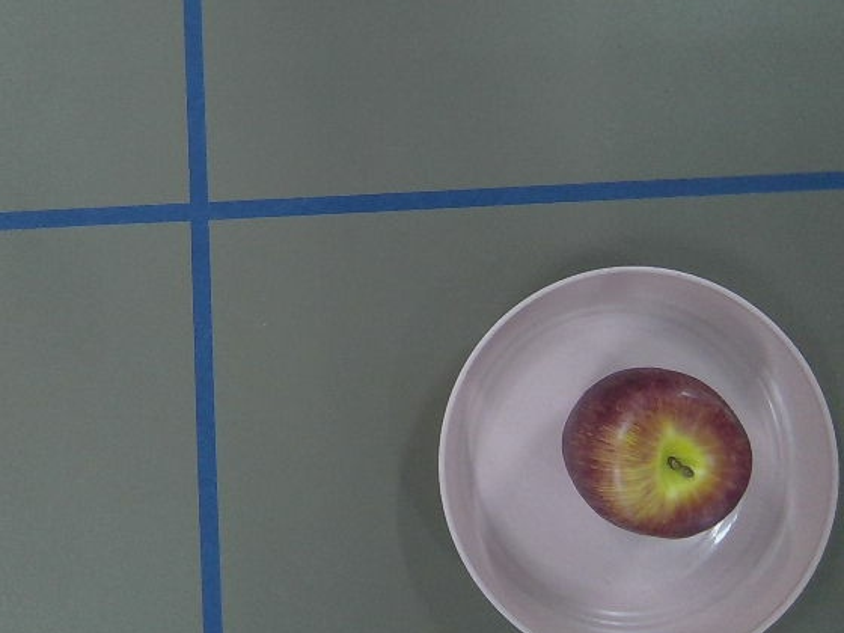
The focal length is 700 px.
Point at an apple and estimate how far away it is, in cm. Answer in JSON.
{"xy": [657, 457], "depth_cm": 30.7}
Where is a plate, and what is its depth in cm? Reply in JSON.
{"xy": [614, 599], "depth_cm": 36.6}
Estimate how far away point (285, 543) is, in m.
0.38
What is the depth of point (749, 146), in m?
0.39
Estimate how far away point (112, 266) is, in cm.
38.7
